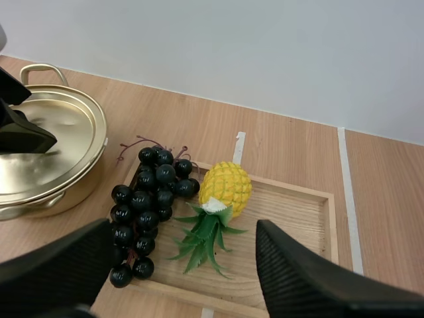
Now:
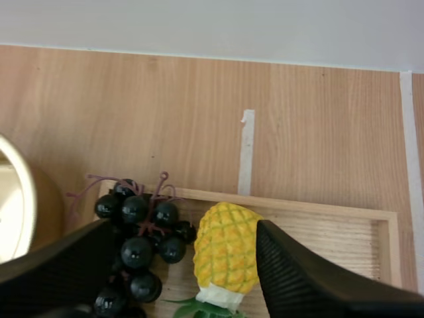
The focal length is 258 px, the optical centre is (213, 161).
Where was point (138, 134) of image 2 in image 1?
[165, 134]
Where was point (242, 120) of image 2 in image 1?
[236, 137]
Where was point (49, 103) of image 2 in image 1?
[108, 107]
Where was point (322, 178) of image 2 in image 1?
[287, 176]
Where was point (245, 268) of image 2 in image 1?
[234, 192]
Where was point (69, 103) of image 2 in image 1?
[122, 110]
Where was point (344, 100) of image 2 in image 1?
[303, 136]
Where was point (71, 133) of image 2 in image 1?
[120, 126]
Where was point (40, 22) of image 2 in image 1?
[122, 61]
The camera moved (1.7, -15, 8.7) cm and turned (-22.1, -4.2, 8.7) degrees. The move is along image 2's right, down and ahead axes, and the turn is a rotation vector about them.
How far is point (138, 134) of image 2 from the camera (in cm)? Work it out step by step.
In image 1: (165, 134)
Lens distortion: small
Corrected for the turn = (165, 134) rotated by (22.1, 4.2, -8.7) degrees = (168, 32)
Parallax in y = 32 - 134 = -102 px
Pixels from centre = 32 - 161 = -129 px
Depth = (focal length * move down - pixels from centre * move ahead) / parallax = (258 * (-15) - (-129) * 8.7) / (-102) = (-3870 - (-1122.3)) / (-102) = -2747.7 / (-102) = 26.9 cm
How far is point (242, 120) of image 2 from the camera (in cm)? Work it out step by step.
In image 1: (236, 137)
Lens distortion: small
Corrected for the turn = (236, 137) rotated by (22.1, 4.2, -8.7) degrees = (247, 21)
Parallax in y = 21 - 120 = -99 px
Pixels from centre = 21 - 161 = -140 px
Depth = (focal length * move down - pixels from centre * move ahead) / parallax = (258 * (-15) - (-140) * 8.7) / (-99) = (-3870 - (-1218)) / (-99) = -2652 / (-99) = 26.8 cm
